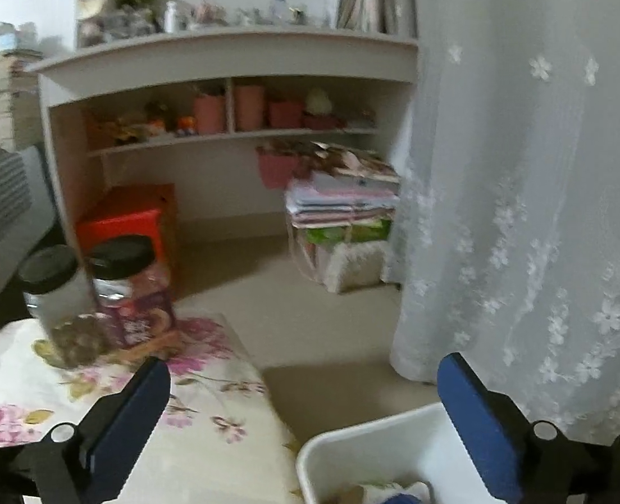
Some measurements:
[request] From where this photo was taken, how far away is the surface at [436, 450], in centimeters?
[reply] 40.3 centimeters or so.
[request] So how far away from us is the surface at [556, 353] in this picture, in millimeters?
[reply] About 339 millimeters from the camera.
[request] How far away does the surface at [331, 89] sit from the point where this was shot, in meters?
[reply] It's 1.096 meters away.
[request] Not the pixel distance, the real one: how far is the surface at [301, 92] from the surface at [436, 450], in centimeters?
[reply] Straight line: 108.8 centimeters.
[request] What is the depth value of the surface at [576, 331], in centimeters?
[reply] 31.0 centimeters, roughly.
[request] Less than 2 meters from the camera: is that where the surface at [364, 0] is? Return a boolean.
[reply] true
